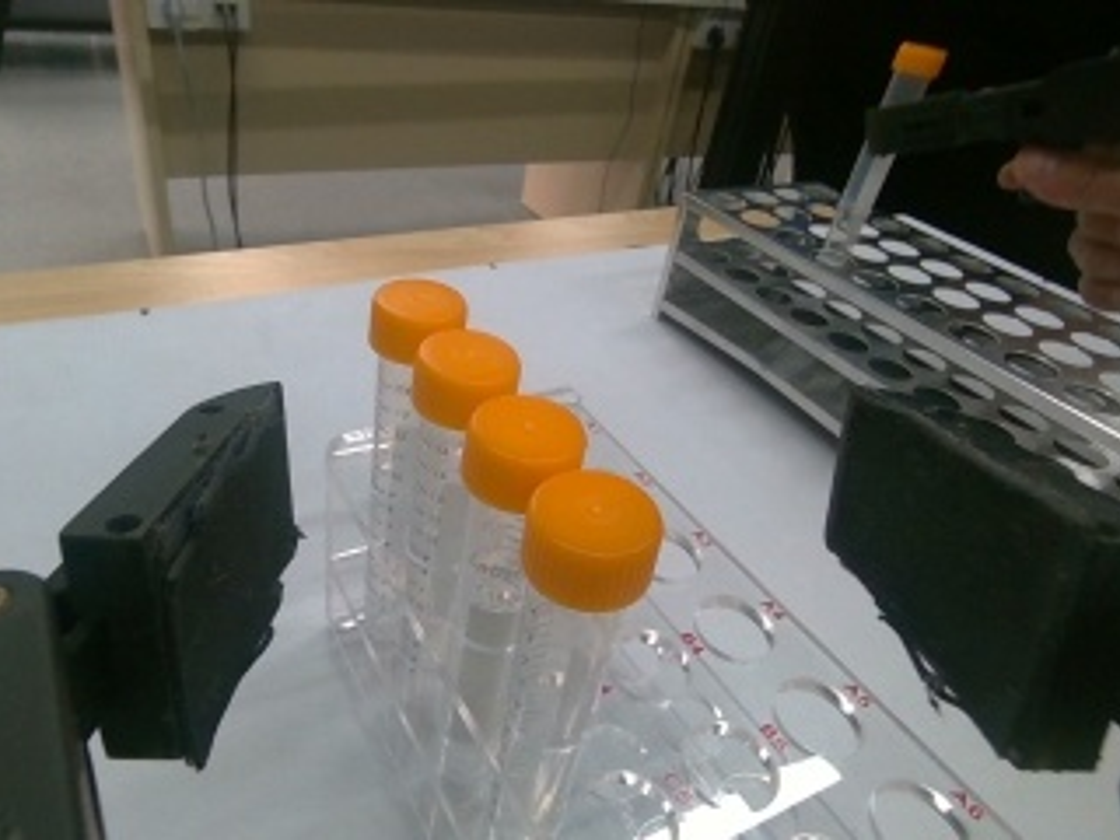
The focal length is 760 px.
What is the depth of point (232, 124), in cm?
141.6
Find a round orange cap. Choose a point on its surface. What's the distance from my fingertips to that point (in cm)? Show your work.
Where the fingertips would meet: at (550, 433), depth: about 11.2 cm
Round orange cap: at (418, 306), depth: about 16.2 cm
Forward = object depth - fingertip depth = 16.2 - 11.2 = 5.0 cm
Right of the fingertips: about -2.4 cm
Down from the fingertips: about -2.6 cm
Straight-line distance = sqrt(forward^2 + right^2 + down^2) = sqrt(5.0^2 + (-2.4)^2 + (-2.6)^2) = 6.1 cm
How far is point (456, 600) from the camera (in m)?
0.156
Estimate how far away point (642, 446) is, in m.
0.335
